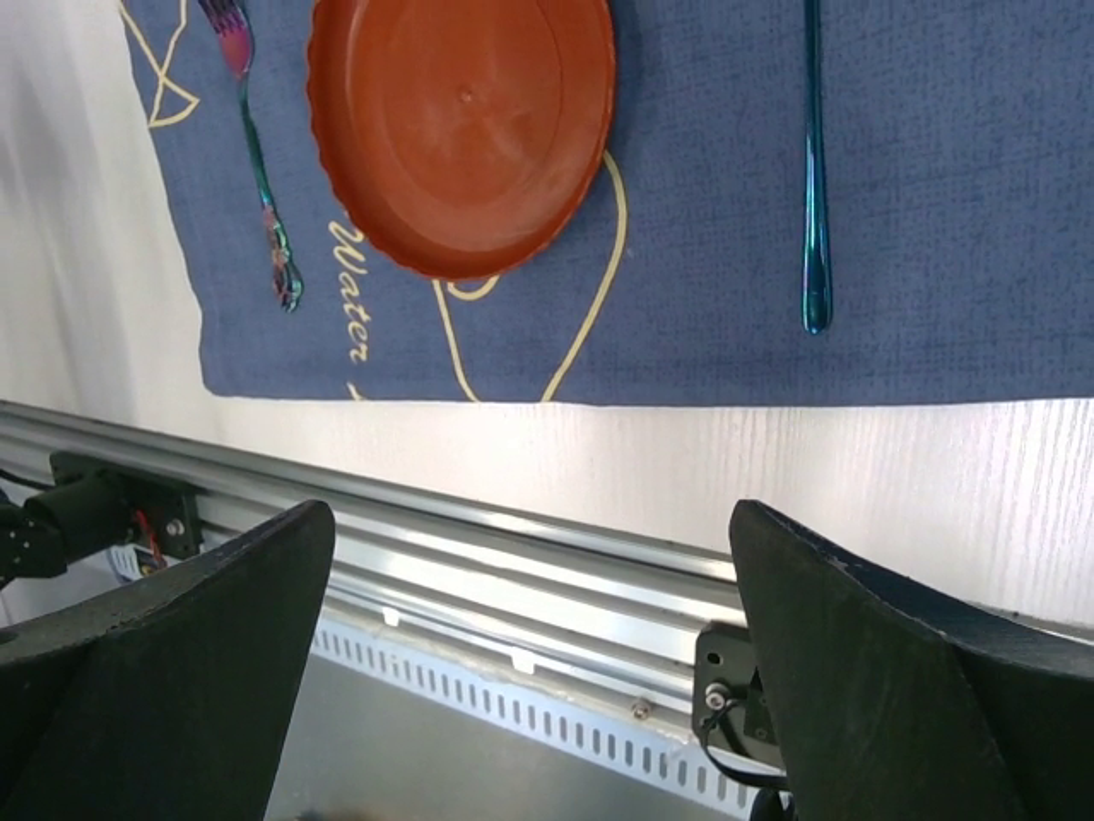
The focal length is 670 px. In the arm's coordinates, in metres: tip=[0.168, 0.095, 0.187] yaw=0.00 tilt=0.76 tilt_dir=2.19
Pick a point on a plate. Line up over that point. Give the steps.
Plate: pixel (458, 129)
Spot straight below the gripper: (723, 367)
Gap right in the image: about -0.138 m
Gap up in the image: about 0.105 m
Image right, in the arm's axes = (cos(yaw), sin(yaw)) = (cos(0.00), sin(0.00)) = (1.000, 0.000)
Image up, in the arm's axes = (-sin(yaw), cos(yaw)) = (0.000, 1.000)
Move = gap right * image right + gap up * image up = -0.138 * (1.000, 0.000) + 0.105 * (0.000, 1.000) = (-0.138, 0.105) m
Target = tip + move = (0.168, 0.095) + (-0.138, 0.105) = (0.030, 0.200) m
Distance to move = sqrt((-0.138)^2 + 0.105^2) = 0.173 m
Already lined up (within 0.02 m)? 0.173 >= 0.02, so no
